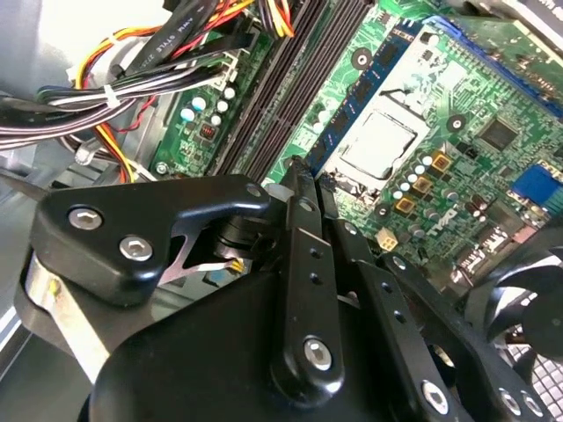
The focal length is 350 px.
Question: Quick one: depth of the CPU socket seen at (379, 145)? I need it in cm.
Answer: 21.7 cm.

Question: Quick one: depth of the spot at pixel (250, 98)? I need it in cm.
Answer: 19.3 cm.

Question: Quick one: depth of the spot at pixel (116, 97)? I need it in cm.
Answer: 13.7 cm.

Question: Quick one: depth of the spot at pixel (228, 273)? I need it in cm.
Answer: 28.9 cm.

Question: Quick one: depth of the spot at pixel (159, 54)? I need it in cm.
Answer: 13.9 cm.

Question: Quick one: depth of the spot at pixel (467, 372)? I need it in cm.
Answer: 8.7 cm.

